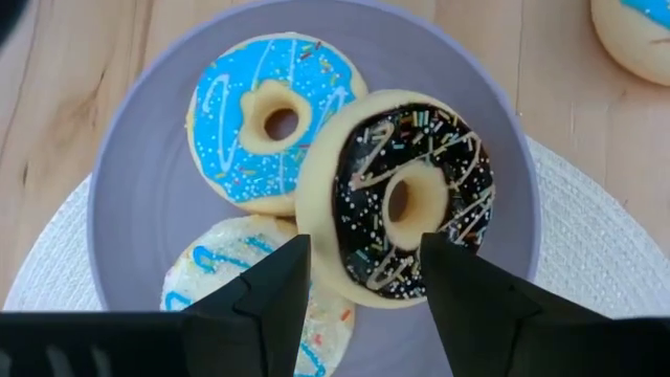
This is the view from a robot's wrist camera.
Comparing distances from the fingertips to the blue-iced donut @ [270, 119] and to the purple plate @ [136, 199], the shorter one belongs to the blue-iced donut.
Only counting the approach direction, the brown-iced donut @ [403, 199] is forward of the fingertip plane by 2.3cm.
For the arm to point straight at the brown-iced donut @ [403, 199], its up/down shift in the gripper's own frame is 0.9cm up.
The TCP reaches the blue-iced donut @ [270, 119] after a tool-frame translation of 4.2cm left, 3.3cm up and 6.4cm forward.
